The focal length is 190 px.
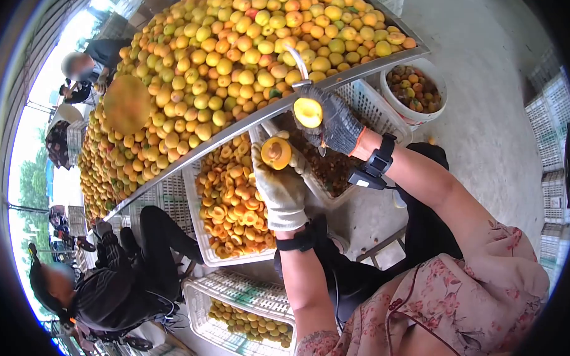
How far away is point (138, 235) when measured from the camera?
82.2 cm

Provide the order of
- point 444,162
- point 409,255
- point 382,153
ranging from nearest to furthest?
1. point 382,153
2. point 444,162
3. point 409,255

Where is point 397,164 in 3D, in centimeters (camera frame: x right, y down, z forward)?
(17.3, -1.9, 25.9)

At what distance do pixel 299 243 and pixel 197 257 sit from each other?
2.535 feet

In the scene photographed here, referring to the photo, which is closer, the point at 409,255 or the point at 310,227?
the point at 310,227

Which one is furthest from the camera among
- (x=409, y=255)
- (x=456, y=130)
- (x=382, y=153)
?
(x=456, y=130)

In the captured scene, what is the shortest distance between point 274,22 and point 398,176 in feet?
1.454

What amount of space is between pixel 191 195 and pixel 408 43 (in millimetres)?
883

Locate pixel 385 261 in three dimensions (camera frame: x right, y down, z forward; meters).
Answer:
(0.428, 0.368, 0.683)

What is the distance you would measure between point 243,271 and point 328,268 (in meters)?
0.673

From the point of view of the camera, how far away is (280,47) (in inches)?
15.58

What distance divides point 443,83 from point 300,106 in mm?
599

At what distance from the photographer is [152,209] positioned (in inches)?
26.19

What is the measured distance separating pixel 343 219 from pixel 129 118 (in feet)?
2.932

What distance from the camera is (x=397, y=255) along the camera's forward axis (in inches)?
26.64

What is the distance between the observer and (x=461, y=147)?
0.579 metres

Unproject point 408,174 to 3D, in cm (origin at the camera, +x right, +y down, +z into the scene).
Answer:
(19.5, -0.2, 25.7)

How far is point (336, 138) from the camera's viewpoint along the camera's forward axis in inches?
10.98

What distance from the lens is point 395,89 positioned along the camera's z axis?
54.4cm

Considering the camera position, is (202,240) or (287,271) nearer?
(287,271)

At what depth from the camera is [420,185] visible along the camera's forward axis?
0.833 feet

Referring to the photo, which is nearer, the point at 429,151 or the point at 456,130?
the point at 429,151

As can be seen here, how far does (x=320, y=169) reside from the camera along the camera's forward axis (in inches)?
29.85
